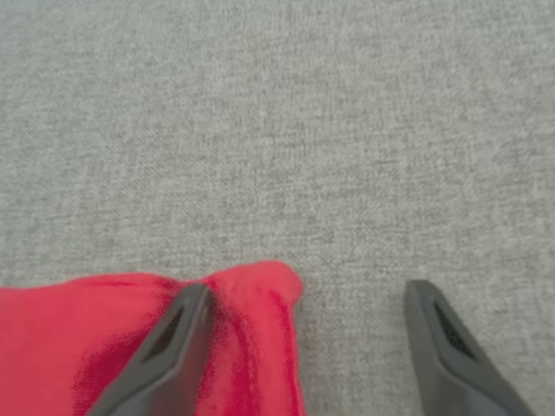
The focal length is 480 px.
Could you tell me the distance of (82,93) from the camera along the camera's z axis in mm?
153

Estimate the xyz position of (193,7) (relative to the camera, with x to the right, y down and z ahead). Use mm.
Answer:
(-27, -64, 164)

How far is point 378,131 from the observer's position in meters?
0.12

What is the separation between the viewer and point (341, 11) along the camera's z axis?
0.15 metres

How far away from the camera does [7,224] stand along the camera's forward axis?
132mm

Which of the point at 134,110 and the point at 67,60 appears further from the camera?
the point at 67,60

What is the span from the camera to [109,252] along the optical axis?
0.392 ft

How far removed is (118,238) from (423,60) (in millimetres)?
90

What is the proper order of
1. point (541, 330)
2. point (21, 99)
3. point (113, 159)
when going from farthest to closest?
point (21, 99) > point (113, 159) > point (541, 330)

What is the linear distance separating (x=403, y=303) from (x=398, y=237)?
0.050 ft

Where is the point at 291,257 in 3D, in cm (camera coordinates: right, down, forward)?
(0.3, 1.1, 10.8)

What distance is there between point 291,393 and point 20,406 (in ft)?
0.19

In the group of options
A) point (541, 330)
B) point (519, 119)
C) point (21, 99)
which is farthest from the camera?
point (21, 99)

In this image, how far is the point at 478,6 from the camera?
0.446ft

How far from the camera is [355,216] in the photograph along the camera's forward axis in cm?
10.9

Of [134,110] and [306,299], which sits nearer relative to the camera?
[306,299]

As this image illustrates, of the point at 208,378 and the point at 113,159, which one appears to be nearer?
the point at 208,378

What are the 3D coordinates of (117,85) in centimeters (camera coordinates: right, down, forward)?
(-4.8, -3.6, 15.1)

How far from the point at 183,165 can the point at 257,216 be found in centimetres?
2.7

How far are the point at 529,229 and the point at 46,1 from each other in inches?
7.27

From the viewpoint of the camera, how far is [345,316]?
9.8 centimetres

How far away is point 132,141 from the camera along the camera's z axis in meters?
0.14
